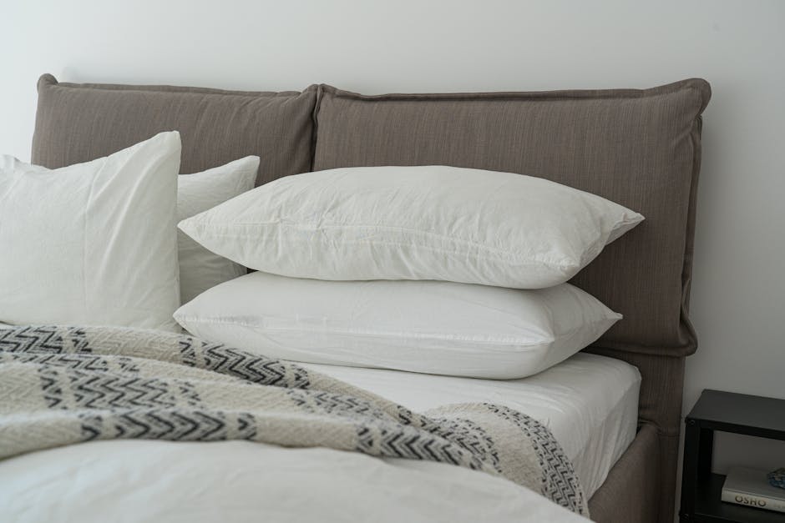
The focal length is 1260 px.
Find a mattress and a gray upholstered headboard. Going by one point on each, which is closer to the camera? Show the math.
Mattress: at (546, 398), depth ≈ 170.8 cm
Gray upholstered headboard: at (458, 135), depth ≈ 212.5 cm
Compare the depths: 170.8 < 212.5
Closer: mattress
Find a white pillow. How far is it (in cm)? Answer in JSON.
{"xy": [413, 226], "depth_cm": 179.8}
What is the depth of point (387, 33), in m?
2.35
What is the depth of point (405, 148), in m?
2.16
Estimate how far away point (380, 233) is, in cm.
181.2
